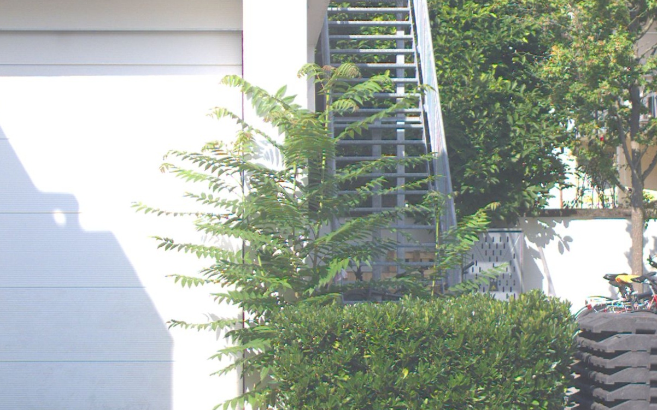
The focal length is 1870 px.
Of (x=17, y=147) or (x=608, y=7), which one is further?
(x=608, y=7)

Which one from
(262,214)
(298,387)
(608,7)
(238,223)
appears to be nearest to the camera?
(298,387)

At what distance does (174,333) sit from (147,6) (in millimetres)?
2696

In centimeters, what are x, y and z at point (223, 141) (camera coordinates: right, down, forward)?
(-87, -52, 1551)

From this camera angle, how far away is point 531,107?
2607cm

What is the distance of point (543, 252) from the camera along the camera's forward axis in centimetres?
2624

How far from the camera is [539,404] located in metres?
12.9

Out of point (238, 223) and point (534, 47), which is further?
point (534, 47)

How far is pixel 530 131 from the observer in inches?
1016

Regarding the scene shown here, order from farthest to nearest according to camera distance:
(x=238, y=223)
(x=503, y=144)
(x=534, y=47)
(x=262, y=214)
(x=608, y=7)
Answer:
1. (x=534, y=47)
2. (x=503, y=144)
3. (x=608, y=7)
4. (x=238, y=223)
5. (x=262, y=214)

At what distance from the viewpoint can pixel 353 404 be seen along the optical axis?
12.7 m

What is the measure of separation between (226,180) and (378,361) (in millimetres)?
2873

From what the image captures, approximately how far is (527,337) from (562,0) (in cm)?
976

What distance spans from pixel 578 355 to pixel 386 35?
1304 cm

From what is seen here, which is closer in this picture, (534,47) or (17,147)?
(17,147)

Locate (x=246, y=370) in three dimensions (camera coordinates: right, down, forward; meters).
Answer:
(-0.65, 1.30, 14.79)

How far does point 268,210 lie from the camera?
14335mm

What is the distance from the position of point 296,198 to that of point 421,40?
806 cm

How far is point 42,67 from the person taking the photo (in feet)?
50.8

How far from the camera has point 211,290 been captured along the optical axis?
50.5 feet

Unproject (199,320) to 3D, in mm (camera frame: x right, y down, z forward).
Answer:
(-1068, 950, 15490)

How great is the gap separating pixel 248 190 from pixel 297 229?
980 mm

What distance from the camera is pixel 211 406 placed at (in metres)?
15.5
